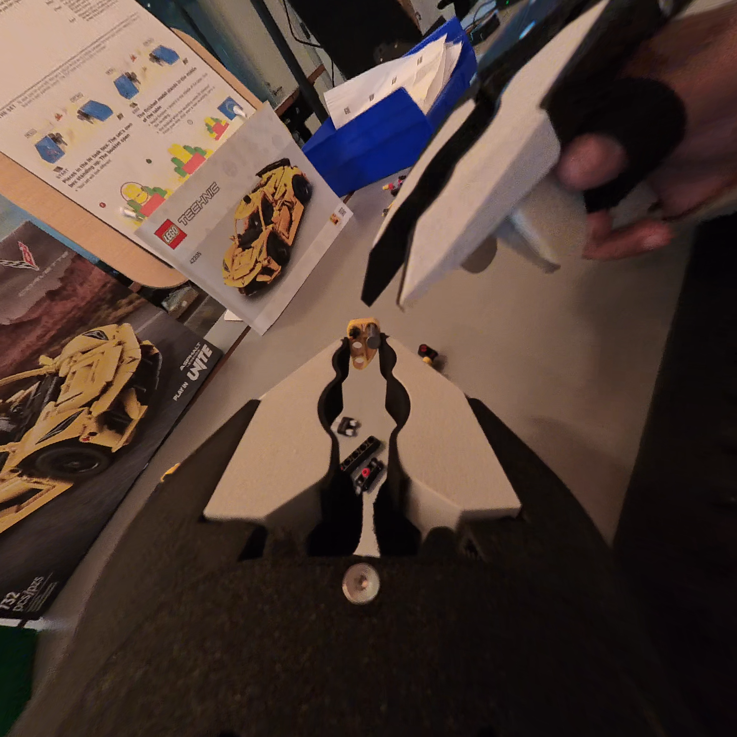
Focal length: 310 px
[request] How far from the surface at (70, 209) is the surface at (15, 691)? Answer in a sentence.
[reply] The distance from the surface at (15, 691) to the surface at (70, 209) is 505 millimeters.
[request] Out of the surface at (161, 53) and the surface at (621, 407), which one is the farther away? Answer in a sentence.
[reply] As for the surface at (161, 53) and the surface at (621, 407), the farther away is the surface at (161, 53).
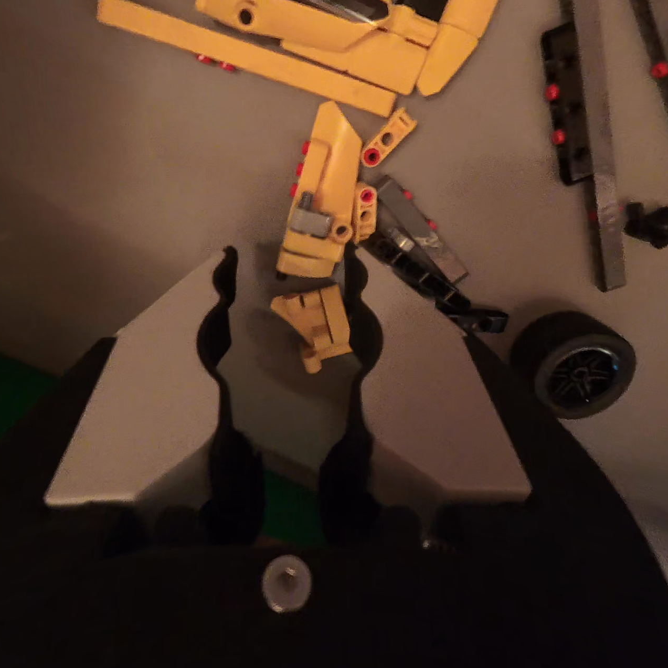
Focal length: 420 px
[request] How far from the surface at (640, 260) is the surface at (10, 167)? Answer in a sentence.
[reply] The distance from the surface at (10, 167) to the surface at (640, 260) is 258 millimeters.
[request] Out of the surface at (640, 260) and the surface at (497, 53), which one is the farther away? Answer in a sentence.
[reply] As for the surface at (640, 260) and the surface at (497, 53), the farther away is the surface at (640, 260).
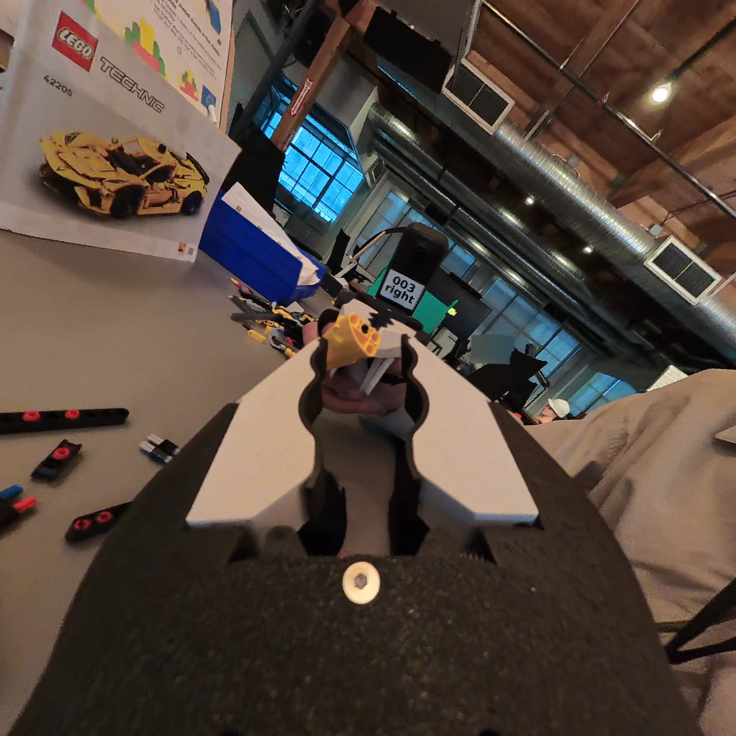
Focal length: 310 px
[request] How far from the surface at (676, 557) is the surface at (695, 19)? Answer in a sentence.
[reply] The distance from the surface at (695, 19) to the surface at (676, 557) is 3627 millimeters.
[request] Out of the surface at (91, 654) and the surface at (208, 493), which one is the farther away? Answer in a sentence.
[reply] As for the surface at (91, 654) and the surface at (208, 493), the farther away is the surface at (208, 493).
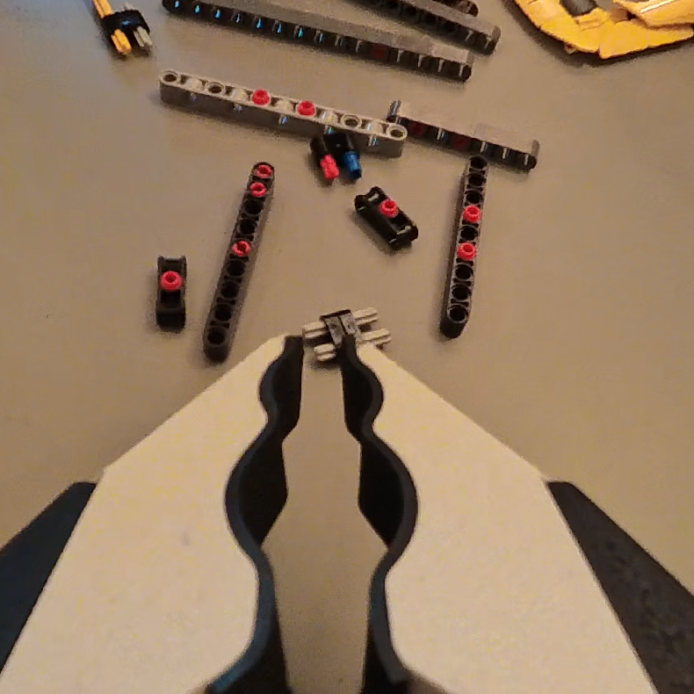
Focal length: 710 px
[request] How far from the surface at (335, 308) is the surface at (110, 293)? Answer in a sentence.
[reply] The distance from the surface at (110, 293) to the surface at (335, 308) is 67 millimeters.
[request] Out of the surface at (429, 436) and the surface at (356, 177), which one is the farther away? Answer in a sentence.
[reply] As for the surface at (429, 436) and the surface at (356, 177), the farther away is the surface at (356, 177).
